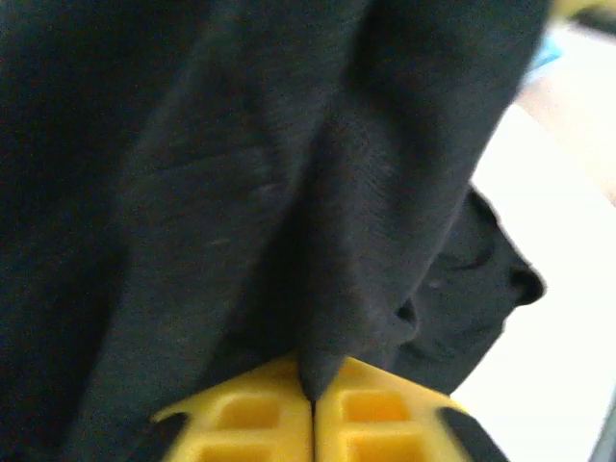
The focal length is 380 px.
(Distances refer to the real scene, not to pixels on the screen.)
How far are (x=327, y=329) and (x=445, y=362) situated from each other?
258mm

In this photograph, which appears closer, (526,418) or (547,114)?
(526,418)

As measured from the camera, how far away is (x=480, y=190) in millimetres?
428

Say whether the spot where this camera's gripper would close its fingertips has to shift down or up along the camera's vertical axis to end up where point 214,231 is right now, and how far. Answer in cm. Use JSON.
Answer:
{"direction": "up", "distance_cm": 3.5}

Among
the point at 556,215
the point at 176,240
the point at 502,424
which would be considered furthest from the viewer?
the point at 556,215

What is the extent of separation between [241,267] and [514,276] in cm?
35.8

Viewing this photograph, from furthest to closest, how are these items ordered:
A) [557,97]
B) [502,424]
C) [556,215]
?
1. [557,97]
2. [556,215]
3. [502,424]

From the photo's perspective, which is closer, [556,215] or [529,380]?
[529,380]

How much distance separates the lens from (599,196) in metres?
0.516

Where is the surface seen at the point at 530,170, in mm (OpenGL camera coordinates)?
(286, 77, -483)

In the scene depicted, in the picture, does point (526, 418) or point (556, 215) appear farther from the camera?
point (556, 215)

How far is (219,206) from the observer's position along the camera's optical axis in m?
0.063

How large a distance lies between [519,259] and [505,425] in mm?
156

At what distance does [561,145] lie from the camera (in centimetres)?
54.7

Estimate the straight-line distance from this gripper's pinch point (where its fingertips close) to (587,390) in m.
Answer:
0.381

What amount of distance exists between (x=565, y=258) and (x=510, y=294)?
135 millimetres

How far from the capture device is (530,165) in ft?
1.608

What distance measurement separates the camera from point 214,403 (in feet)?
0.218

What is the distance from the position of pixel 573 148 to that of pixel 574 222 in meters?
0.162

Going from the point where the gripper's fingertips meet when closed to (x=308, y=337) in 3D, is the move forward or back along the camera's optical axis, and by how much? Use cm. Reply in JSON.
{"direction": "back", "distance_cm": 2.5}

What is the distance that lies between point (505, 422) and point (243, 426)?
1.023 ft

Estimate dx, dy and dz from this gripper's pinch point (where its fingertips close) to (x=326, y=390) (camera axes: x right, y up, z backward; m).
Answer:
(0.002, 0.005, 0.023)

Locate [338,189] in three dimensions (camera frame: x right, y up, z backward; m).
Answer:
(0.005, 0.007, -0.061)

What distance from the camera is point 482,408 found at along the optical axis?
11.76 inches

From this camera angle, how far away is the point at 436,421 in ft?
0.198

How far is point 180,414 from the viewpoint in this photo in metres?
0.063

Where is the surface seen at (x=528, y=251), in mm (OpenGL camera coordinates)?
(240, -23, -409)
